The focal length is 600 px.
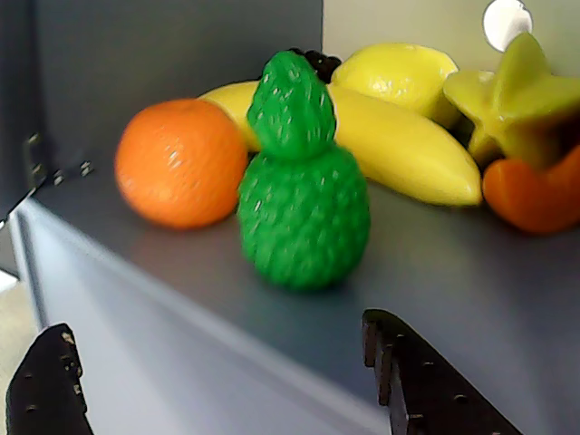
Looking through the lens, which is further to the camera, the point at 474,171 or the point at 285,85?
the point at 474,171

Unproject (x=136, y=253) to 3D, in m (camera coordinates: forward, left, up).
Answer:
(0.223, 0.066, -0.015)

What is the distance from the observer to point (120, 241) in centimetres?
23.3

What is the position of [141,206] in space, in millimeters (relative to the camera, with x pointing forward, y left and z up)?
(223, 64, 3)

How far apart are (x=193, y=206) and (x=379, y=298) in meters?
0.08

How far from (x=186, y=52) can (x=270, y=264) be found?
0.586 ft

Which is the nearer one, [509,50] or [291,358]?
[291,358]

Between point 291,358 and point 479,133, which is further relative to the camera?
point 479,133

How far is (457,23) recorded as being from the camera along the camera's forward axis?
302 mm

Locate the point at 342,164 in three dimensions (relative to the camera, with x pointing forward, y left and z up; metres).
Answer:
(0.176, -0.009, 0.015)

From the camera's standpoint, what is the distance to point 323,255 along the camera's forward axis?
0.577 ft

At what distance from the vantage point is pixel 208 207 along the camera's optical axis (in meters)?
0.22

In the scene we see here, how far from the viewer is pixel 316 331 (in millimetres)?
176

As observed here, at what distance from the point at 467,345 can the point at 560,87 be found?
0.13 meters

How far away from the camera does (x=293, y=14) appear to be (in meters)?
0.35

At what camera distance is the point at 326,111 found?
0.17 m

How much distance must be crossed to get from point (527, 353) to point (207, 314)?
97 mm

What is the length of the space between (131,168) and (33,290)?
154 mm

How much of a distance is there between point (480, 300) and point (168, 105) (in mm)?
135

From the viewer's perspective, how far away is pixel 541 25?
271 millimetres

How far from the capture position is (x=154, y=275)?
208 millimetres
